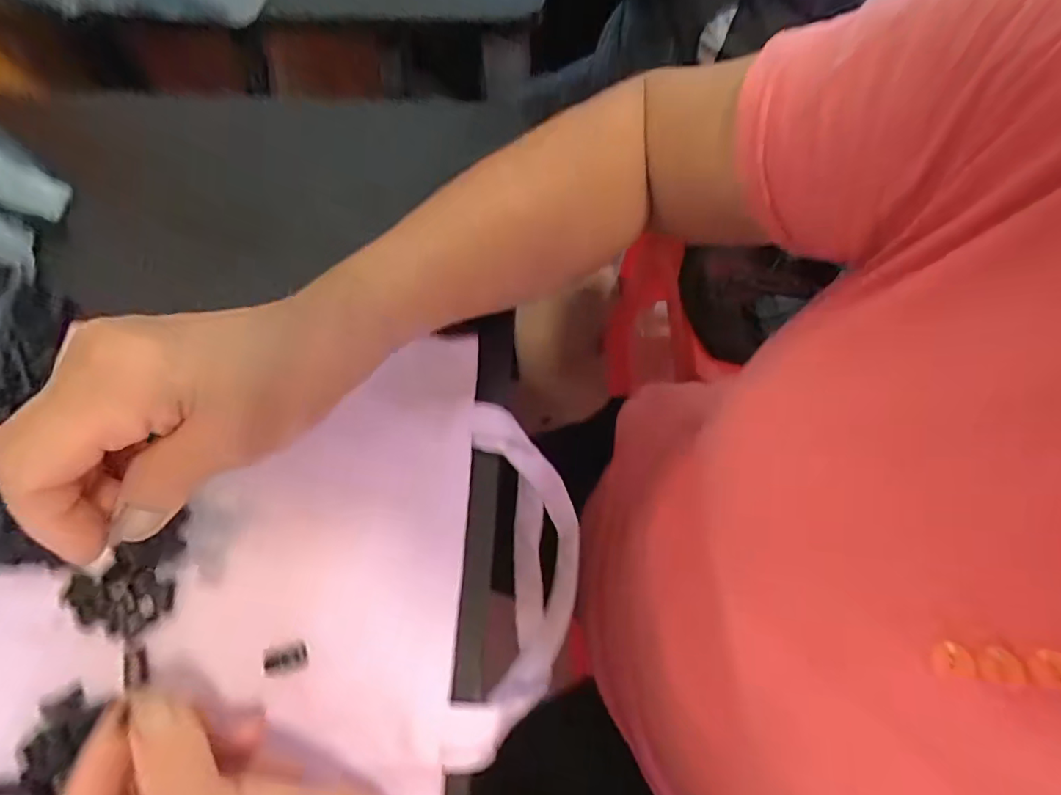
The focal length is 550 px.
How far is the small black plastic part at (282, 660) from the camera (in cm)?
26.2
